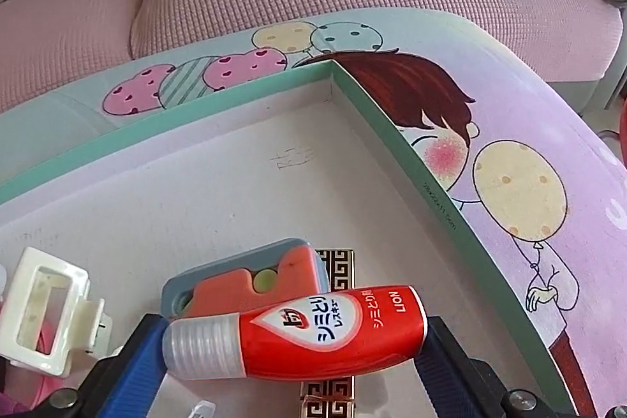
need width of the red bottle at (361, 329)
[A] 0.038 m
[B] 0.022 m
[B] 0.022 m
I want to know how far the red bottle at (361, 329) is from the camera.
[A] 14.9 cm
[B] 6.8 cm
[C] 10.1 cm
[C] 10.1 cm
